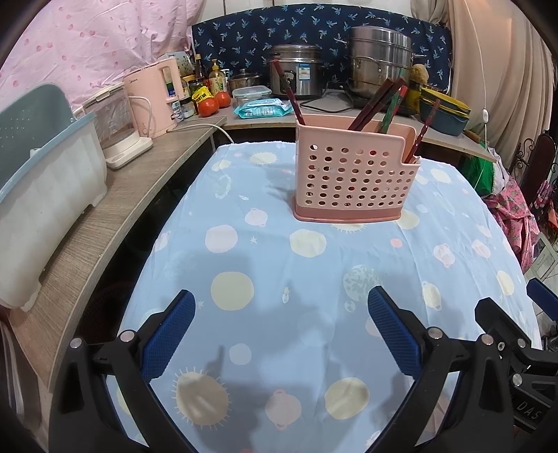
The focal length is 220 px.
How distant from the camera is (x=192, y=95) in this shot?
2.684 ft

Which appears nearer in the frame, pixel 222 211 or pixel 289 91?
pixel 289 91

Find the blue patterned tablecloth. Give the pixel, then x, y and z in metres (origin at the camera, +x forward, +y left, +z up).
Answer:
(279,279), at (0.253, -0.001, -0.064)

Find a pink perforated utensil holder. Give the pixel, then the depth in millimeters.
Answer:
[353,174], 262 millimeters

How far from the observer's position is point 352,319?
0.21 m

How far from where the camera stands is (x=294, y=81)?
735 millimetres

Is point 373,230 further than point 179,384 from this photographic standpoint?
Yes

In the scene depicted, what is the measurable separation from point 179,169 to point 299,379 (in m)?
0.53

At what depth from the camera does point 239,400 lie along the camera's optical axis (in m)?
0.16

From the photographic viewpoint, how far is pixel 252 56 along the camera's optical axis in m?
0.90

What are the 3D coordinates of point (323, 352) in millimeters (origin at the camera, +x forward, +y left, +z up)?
(191, -45, -130)

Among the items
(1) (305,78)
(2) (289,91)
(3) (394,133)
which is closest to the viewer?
(2) (289,91)

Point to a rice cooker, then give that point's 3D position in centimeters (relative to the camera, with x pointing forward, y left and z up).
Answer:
[297, 75], at (71.5, -7.3, 61.4)

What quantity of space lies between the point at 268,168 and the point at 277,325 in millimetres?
306

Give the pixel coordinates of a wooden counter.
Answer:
(115, 209)

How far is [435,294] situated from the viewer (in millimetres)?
217

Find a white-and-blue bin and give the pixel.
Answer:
[45, 188]

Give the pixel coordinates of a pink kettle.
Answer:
(157, 97)

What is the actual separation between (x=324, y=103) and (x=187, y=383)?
92.4 cm

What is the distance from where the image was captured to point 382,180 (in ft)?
0.87

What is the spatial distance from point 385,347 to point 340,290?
0.288 ft

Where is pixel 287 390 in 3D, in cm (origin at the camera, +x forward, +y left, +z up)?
(16.4, -0.8, -15.9)

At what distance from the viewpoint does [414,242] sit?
10.95 inches
